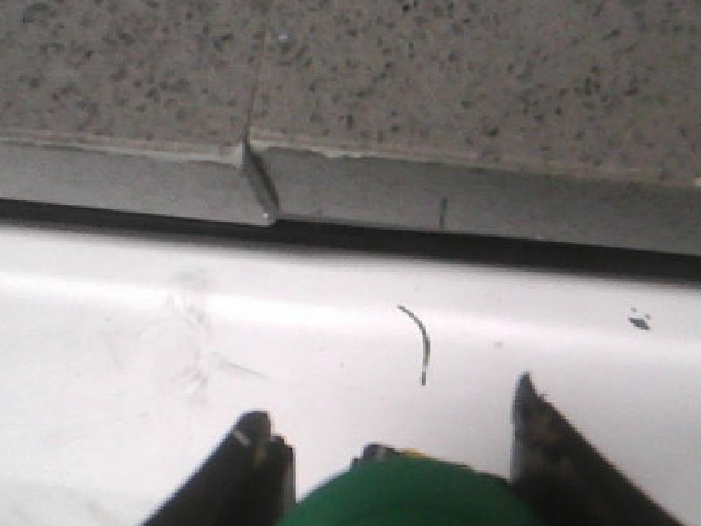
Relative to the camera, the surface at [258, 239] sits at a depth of 26.4 centimeters.
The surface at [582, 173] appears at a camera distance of 16.2 centimeters.
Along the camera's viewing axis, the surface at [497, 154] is 16.4 centimeters out.
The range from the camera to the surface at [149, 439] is 24.7 centimeters.
